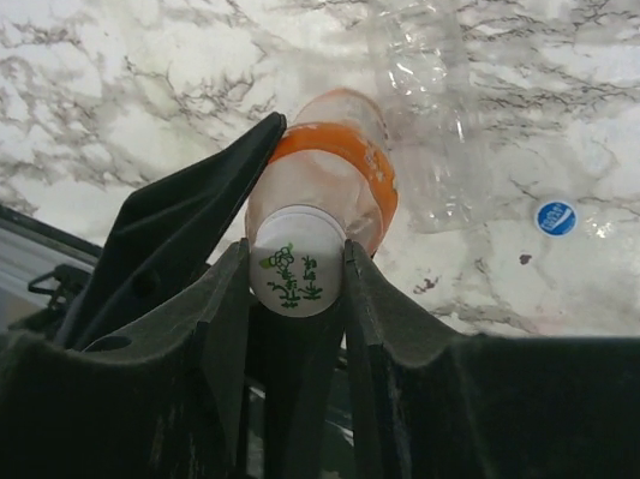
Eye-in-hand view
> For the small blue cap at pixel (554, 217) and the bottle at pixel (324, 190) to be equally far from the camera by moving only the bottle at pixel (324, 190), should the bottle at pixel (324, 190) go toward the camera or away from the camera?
Away from the camera.
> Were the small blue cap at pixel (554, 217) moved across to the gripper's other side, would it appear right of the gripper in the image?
No.
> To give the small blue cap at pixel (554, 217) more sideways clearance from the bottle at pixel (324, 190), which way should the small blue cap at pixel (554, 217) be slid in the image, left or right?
Right.
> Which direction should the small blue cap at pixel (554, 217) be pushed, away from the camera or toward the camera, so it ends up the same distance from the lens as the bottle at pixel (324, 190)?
Toward the camera.
